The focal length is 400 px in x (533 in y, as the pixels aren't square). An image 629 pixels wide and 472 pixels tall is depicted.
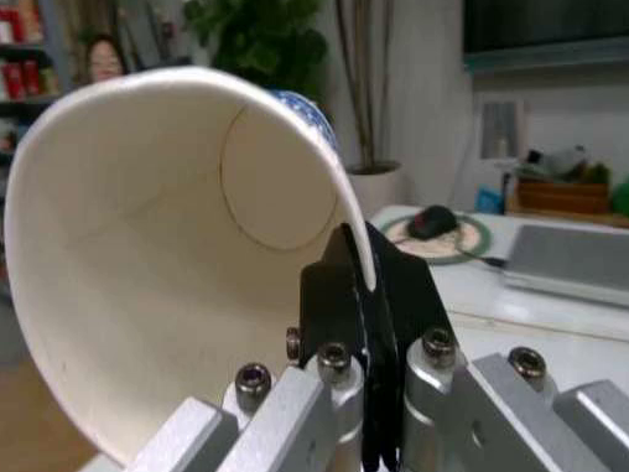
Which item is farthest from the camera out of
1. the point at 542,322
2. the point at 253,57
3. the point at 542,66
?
the point at 253,57

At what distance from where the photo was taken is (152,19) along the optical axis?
3308 mm

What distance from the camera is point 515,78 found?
86.96 inches

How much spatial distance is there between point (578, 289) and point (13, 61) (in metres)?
2.847

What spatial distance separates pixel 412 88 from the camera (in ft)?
8.392

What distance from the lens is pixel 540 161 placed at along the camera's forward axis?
6.535 ft

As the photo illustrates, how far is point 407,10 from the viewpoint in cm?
246.3

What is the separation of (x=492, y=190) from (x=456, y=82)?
1.734 ft

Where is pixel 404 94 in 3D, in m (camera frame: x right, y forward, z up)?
(0.583, 2.599, 0.682)

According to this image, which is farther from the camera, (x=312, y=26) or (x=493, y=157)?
(x=312, y=26)

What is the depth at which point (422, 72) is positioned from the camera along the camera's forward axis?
249.7 centimetres

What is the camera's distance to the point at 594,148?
2.070 meters

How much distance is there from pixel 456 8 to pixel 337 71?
2.769ft

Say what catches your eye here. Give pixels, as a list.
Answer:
- blue paper cup (167, 268)

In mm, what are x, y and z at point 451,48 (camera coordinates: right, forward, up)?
(810, 2370, 825)

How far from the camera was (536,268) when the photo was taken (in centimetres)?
59.4

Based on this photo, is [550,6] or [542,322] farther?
[550,6]

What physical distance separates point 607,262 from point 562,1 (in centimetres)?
175.1
